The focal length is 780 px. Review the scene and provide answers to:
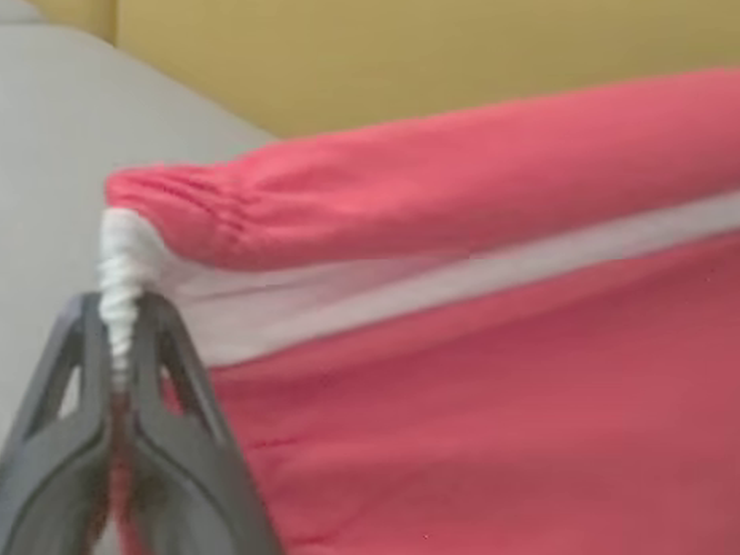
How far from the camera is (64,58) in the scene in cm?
105.9

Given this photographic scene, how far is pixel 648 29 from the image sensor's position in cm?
69.4

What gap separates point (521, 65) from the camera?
772 millimetres

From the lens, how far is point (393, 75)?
88.4cm

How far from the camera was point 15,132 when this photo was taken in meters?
0.75

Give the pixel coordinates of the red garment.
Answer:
(623, 477)

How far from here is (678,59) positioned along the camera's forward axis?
0.68 m
